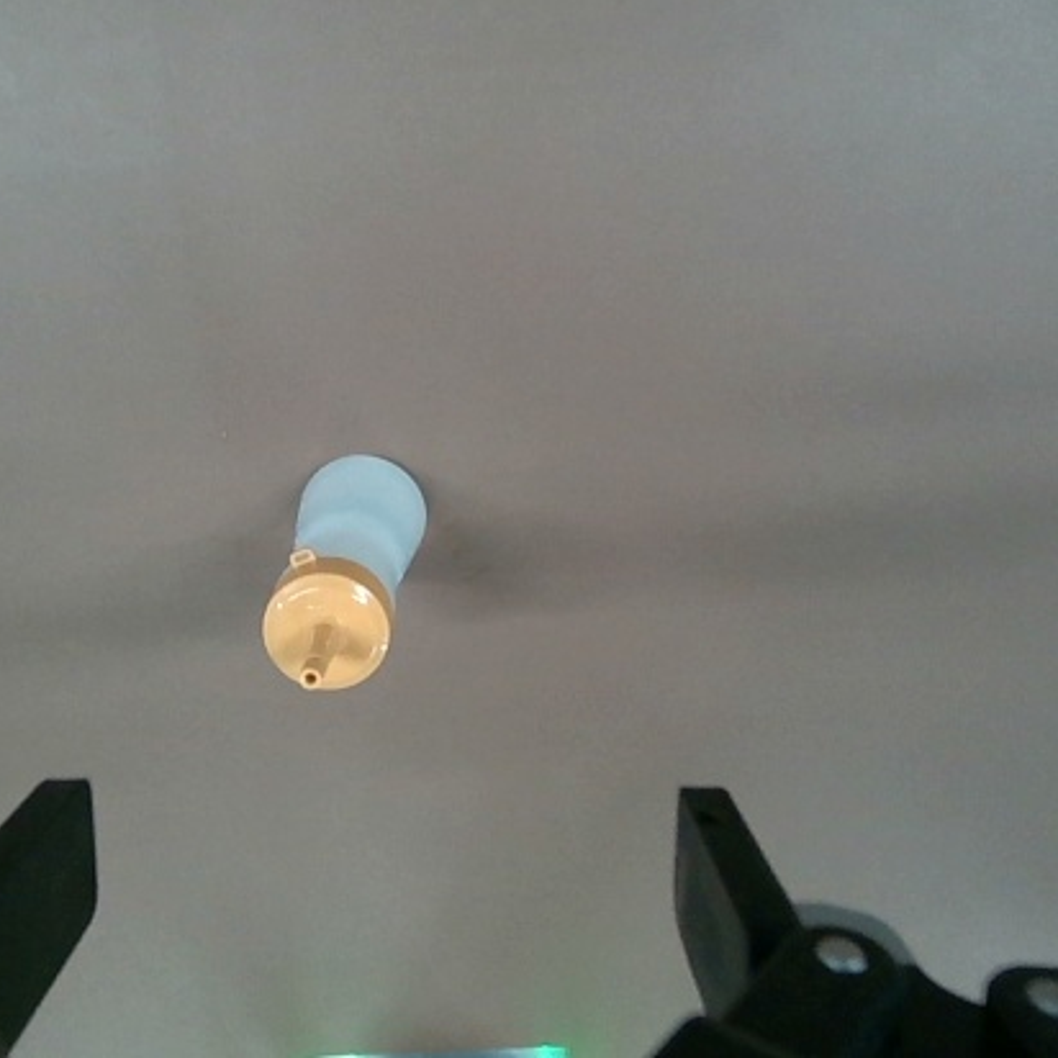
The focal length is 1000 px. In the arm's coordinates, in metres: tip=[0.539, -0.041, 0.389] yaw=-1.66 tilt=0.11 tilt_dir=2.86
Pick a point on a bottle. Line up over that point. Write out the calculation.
Bottle: pixel (353, 571)
Going straight down, the gripper lands at: (445, 394)
Error right in the picture ≈ -0.037 m
Error up in the picture ≈ -0.048 m
Picture right, in the arm's axes = (cos(yaw), sin(yaw)) = (cos(-1.66), sin(-1.66)) = (-0.089, -0.996)
Picture up, in the arm's axes = (-sin(yaw), cos(yaw)) = (0.996, -0.089)
Move = error right × picture right + error up × picture up = -0.037 × (-0.089, -0.996) + (-0.048) × (0.996, -0.089) = (-0.045, 0.041) m
New position = tip + move = (0.539, -0.041) + (-0.045, 0.041) = (0.494, 0.000) m
Distance to move = √((-0.045)² + 0.041²) = 0.061 m
Lined up before the move (within 0.02 m)? 0.061 ≥ 0.02, so no
